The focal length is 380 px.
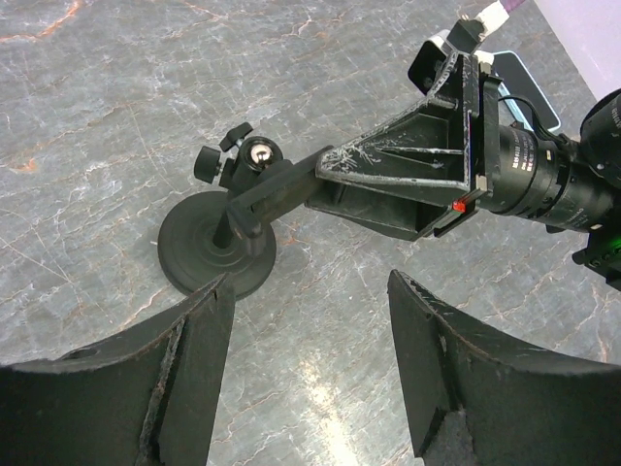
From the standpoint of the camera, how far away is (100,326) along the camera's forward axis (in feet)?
1.071

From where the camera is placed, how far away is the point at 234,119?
17.09 inches

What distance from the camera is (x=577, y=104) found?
639 mm

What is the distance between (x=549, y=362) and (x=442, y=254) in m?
0.405

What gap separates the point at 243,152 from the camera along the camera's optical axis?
225mm

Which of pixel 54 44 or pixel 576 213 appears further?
pixel 54 44

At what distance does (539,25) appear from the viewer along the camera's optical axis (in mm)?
687

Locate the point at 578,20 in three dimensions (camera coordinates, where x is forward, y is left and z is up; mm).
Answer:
(686, -478, 389)

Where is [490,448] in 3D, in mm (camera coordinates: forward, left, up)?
(68, -31, -39)

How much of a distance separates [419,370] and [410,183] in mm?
122

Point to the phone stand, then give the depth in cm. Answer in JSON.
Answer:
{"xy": [215, 254], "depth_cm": 35.6}

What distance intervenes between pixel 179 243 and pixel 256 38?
0.971ft

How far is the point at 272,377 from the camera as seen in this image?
35.3cm

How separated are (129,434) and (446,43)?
0.302m

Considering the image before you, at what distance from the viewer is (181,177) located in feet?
1.290

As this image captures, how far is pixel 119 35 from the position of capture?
428 millimetres

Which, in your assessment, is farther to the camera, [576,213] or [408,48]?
[408,48]

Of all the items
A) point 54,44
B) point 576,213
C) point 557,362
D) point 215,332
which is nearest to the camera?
point 557,362
